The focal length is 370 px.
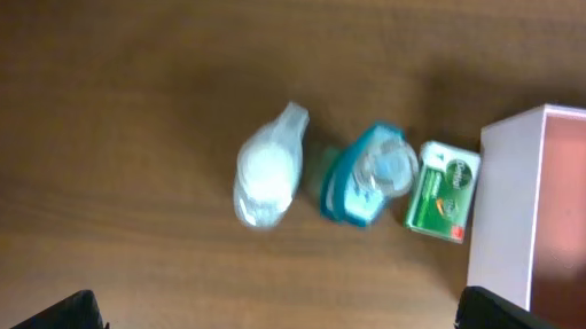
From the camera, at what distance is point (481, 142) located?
1.299ft

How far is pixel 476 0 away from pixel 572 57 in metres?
0.122

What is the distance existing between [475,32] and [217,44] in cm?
28.1

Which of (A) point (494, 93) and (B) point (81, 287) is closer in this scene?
(B) point (81, 287)

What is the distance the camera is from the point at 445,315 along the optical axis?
37.5 cm

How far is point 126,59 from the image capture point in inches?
15.65

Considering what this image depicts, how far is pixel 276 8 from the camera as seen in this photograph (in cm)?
41.0

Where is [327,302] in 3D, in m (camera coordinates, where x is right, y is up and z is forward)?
(0.035, -0.139, 0.373)

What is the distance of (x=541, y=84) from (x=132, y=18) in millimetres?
450

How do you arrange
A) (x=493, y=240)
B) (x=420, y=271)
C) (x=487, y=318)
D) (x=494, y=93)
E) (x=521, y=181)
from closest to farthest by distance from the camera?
(x=487, y=318) → (x=521, y=181) → (x=493, y=240) → (x=420, y=271) → (x=494, y=93)

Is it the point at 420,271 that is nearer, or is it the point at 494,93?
the point at 420,271

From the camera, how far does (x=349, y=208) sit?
0.830 feet

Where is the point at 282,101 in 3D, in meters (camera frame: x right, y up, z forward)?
(-0.011, 0.066, 0.397)

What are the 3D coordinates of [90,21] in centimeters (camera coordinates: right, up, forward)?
(-22.1, 15.6, 40.2)

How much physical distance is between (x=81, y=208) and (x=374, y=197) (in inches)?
11.85

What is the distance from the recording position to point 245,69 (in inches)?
15.76

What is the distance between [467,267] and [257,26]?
1.104ft

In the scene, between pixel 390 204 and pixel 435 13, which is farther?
pixel 435 13

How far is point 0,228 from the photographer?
37.1 centimetres

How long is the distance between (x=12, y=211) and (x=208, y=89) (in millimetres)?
239

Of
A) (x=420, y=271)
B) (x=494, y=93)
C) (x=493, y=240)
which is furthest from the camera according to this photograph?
(x=494, y=93)

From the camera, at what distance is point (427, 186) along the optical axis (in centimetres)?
36.5

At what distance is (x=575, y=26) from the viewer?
419mm
